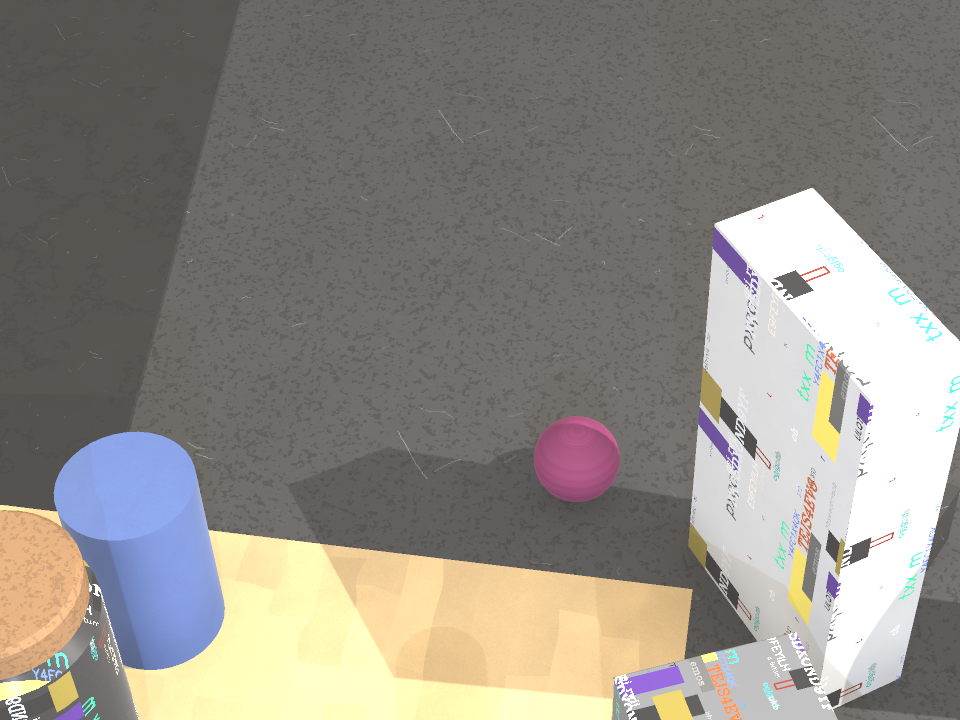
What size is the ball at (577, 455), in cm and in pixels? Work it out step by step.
Actual size ≈ 3.6 cm
Opposite edges: (577, 416), (577, 501)
Size in the image = 501 - 416 = 85 px
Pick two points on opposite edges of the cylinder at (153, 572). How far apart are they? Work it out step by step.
Actual size ≈ 9.8 cm
Opposite edges: (108, 436), (183, 662)
Size in the image = √((183 - 108)² + (662 - 436)²) = 238 px
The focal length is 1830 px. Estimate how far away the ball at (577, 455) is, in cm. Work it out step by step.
Depth = focal length · actual size / size in the image = 1830 · 3.6 / 85 = 77.5 cm
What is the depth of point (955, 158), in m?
0.938
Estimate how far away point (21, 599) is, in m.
0.589
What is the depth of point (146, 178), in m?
2.193
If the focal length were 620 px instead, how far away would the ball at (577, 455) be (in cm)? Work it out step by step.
Depth = focal length · actual size / size in the image = 620 · 3.6 / 85 = 26.3 cm
